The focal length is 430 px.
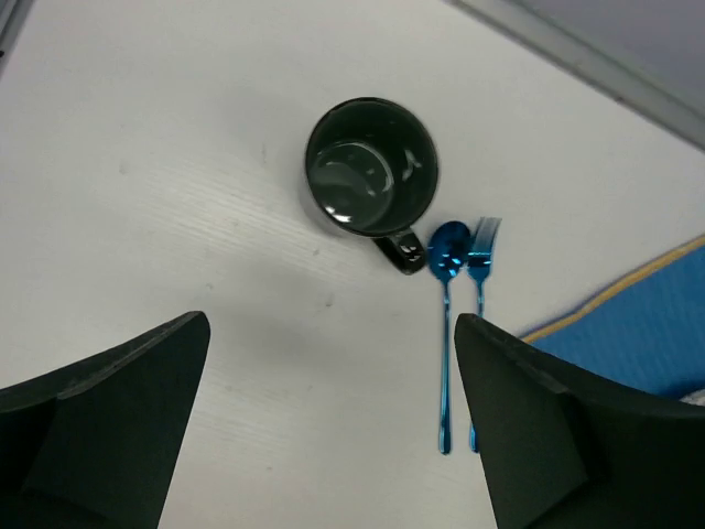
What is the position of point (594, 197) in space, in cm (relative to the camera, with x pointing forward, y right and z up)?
(42.2, 24.4, 7.3)

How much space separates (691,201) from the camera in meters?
0.446

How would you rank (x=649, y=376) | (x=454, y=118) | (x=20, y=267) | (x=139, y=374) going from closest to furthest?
(x=139, y=374) < (x=20, y=267) < (x=454, y=118) < (x=649, y=376)

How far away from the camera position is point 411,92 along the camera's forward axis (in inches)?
15.10

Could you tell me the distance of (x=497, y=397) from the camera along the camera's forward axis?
0.352 feet

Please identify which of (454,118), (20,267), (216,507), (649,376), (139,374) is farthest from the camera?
(649,376)

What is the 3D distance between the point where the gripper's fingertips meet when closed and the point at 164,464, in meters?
0.066

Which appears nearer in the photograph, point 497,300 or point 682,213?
point 497,300

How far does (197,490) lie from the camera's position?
349mm

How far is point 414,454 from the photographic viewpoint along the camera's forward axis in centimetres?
38.7

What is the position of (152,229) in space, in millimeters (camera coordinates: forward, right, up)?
(341, -155, 33)

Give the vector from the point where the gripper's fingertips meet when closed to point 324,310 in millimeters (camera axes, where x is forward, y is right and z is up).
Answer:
(220, -14, -16)

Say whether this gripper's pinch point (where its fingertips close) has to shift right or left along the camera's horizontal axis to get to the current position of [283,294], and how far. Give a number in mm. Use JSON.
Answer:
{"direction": "left", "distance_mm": 48}

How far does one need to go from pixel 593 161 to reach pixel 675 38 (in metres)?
0.114

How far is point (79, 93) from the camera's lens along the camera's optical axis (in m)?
0.329

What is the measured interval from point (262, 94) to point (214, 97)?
0.129ft

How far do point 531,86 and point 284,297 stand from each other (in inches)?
12.04

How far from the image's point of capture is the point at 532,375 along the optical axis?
0.088 m

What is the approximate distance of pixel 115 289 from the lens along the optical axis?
33.5 cm

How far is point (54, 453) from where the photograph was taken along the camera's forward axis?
72 mm

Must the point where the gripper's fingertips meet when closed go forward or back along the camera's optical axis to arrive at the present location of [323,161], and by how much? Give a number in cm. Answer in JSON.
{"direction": "forward", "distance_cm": 19.9}

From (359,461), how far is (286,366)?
107 mm

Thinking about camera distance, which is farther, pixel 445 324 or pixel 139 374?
pixel 445 324

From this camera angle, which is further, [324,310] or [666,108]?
[666,108]

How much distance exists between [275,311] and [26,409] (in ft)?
0.967

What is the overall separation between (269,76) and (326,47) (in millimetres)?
57

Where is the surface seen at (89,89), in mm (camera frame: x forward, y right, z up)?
(331, -201, 141)
